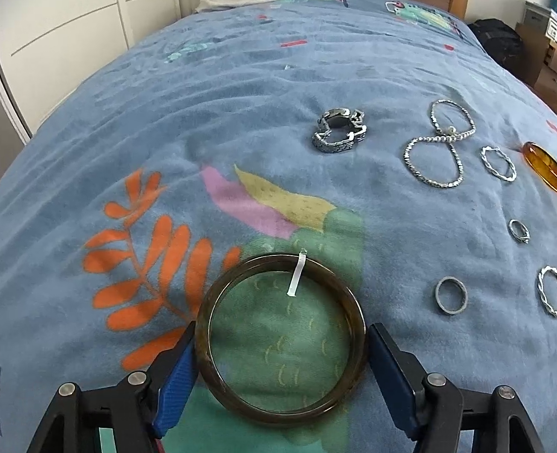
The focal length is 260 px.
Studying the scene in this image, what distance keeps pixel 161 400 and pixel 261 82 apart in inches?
10.23

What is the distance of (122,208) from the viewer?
15.2cm

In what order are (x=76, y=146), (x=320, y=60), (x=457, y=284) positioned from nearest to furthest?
(x=457, y=284) → (x=76, y=146) → (x=320, y=60)

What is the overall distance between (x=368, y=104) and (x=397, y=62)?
0.596 feet

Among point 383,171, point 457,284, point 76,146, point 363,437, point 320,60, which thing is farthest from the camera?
point 320,60

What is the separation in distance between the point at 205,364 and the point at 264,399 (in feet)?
0.093

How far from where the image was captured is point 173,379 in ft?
0.225

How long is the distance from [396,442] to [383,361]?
4.1cm

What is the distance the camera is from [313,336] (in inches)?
4.10

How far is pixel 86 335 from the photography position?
106 millimetres

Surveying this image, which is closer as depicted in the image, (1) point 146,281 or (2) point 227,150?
(1) point 146,281

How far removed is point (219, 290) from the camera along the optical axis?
10.9 centimetres

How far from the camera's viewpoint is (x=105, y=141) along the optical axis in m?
0.201

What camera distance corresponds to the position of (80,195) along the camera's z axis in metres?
0.166

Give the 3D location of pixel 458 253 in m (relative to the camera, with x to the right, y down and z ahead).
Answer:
(0.102, 0.013, 0.123)

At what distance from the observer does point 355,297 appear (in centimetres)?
10.8

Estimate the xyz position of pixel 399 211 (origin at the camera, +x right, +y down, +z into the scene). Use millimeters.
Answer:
(69, -10, 139)

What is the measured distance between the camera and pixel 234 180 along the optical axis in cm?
15.6

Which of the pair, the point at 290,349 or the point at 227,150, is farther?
the point at 227,150

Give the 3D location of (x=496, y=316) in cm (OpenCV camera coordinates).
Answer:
(11.9, 4.5, 10.0)

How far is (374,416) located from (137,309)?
4.80 inches

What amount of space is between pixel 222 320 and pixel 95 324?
7.6cm

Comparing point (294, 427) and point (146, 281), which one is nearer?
point (294, 427)
